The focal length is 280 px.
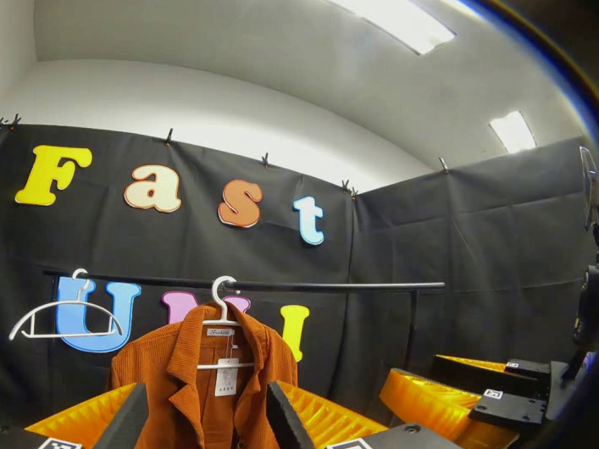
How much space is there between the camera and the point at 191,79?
172.2 centimetres

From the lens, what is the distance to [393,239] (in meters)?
1.139

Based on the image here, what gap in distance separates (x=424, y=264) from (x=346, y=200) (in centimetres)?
57.2

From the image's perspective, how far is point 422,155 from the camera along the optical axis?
2632 mm

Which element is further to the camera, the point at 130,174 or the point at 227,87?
the point at 227,87

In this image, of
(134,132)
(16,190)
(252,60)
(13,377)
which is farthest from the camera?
(252,60)

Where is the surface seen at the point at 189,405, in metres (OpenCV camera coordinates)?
(-0.142, 0.307, 0.294)

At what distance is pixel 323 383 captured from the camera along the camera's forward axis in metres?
1.019

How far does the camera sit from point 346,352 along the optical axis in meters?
1.069

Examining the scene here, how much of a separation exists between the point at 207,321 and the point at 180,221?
661 millimetres

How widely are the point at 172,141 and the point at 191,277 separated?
0.709m

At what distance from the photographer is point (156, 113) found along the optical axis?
142.2 cm

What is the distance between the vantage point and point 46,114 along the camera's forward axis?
973mm

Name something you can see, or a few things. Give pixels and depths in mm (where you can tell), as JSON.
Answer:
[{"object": "rust-orange corduroy jacket", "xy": [201, 424]}, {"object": "vertical rail post", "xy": [412, 324]}, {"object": "dark rail", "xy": [329, 287], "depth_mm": 445}, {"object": "empty white hanger", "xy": [64, 319]}]

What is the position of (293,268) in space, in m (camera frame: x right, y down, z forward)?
(-0.021, 0.206, 1.106)

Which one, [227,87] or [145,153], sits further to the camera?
[227,87]

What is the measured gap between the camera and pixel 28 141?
68.7 centimetres

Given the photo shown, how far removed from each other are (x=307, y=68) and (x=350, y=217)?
1.540m
